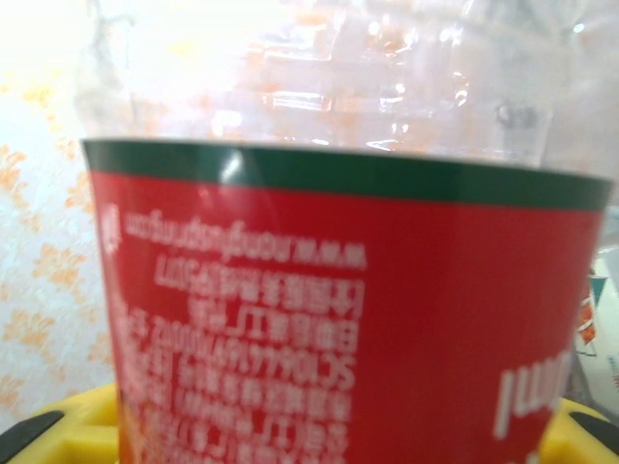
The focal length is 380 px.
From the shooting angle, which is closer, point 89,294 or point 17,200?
point 17,200

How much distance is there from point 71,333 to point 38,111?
0.847 feet

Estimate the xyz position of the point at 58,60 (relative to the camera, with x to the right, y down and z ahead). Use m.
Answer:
(-0.249, -0.165, 0.366)

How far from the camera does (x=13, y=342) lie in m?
0.446

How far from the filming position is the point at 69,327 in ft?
1.481

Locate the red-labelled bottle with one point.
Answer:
[358, 319]

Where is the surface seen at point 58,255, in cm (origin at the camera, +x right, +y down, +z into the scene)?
(-28.8, 3.0, 42.4)

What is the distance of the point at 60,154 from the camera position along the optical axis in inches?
15.41

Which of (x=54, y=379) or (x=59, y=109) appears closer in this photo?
(x=59, y=109)

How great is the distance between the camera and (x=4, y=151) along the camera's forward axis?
1.256 ft

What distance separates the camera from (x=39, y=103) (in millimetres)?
375

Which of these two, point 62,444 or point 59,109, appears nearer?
point 62,444

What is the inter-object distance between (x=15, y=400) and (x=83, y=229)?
0.249 meters

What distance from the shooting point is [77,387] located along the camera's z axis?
47.7cm

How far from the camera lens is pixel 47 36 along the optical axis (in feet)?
1.178

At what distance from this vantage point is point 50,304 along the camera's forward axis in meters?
0.439

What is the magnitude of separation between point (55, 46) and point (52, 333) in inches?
12.68

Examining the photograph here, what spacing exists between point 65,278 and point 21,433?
44.5 centimetres
